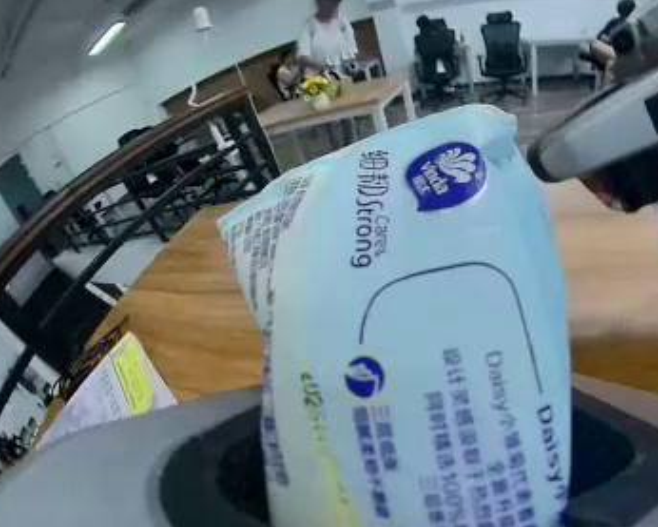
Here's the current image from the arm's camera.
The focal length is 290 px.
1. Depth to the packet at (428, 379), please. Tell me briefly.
From the viewpoint of this photo, the packet at (428, 379) is 6.3 centimetres away.
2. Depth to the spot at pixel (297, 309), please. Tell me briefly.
From the viewpoint of this photo, the spot at pixel (297, 309) is 8.2 centimetres away.
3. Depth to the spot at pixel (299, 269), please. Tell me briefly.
From the viewpoint of this photo, the spot at pixel (299, 269) is 8.5 centimetres away.
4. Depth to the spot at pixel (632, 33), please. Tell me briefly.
From the viewpoint of this photo, the spot at pixel (632, 33) is 7.7 centimetres away.
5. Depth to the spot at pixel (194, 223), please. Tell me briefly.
From the viewpoint of this photo, the spot at pixel (194, 223) is 76.9 centimetres away.
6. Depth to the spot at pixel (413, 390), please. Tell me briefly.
From the viewpoint of this photo, the spot at pixel (413, 390) is 6.4 centimetres away.
